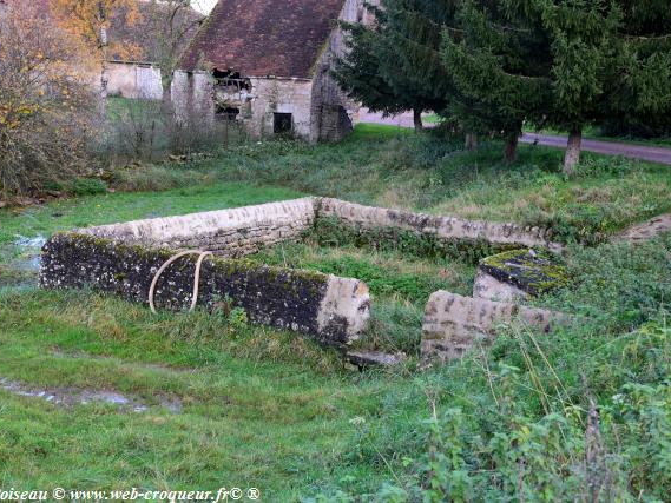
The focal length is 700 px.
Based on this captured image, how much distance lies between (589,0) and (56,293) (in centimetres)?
1170

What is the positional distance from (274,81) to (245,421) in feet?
76.3

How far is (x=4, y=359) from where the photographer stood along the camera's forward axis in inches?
310

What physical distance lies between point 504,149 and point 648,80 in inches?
269

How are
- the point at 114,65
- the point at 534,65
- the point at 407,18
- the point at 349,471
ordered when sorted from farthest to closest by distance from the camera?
the point at 114,65 → the point at 407,18 → the point at 534,65 → the point at 349,471

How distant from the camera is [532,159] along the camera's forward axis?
61.5 feet

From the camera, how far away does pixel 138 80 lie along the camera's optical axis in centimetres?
4341

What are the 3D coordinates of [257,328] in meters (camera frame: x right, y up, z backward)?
(-0.95, -0.93, -8.59)

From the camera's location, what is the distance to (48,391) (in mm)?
7206

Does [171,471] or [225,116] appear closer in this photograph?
[171,471]

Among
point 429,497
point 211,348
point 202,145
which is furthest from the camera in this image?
point 202,145

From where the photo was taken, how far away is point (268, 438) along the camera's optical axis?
6149mm

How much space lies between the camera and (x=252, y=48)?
29245mm

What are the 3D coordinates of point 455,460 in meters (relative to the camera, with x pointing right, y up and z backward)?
(0.62, -1.08, -3.64)

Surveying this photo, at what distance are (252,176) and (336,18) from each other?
1001cm

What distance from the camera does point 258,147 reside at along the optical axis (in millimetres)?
25741

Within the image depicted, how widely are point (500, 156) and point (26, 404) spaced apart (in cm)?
1596

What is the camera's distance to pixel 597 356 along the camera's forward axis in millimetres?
5496

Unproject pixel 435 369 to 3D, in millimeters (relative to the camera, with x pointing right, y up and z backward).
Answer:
(1069, -1257, -7504)

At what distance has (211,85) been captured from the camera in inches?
1132

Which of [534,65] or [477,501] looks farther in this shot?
[534,65]

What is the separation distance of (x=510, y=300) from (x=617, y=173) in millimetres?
8449

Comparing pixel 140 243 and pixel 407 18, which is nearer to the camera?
pixel 140 243
